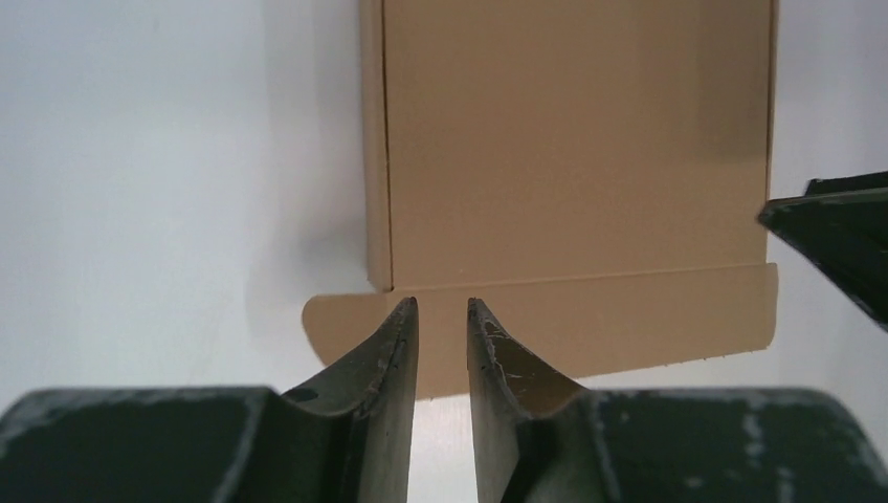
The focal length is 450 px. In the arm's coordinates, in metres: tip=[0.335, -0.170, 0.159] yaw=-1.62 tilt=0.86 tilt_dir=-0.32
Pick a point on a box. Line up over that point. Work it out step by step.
Box: pixel (569, 114)
Going straight down, the gripper lands at: (394, 279)
Error right in the image ~ 0.099 m
Error up in the image ~ 0.089 m
Image right, in the arm's axes = (cos(yaw), sin(yaw)) = (cos(-1.62), sin(-1.62)) = (-0.049, -0.999)
Image up, in the arm's axes = (-sin(yaw), cos(yaw)) = (0.999, -0.049)
Move = error right * image right + error up * image up = 0.099 * (-0.049, -0.999) + 0.089 * (0.999, -0.049) = (0.084, -0.103) m
Target = tip + move = (0.335, -0.170) + (0.084, -0.103) = (0.419, -0.273) m
Length of the move = sqrt(0.084**2 + (-0.103)**2) = 0.133 m
Already lined up (within 0.02 m)? 0.133 >= 0.02, so no
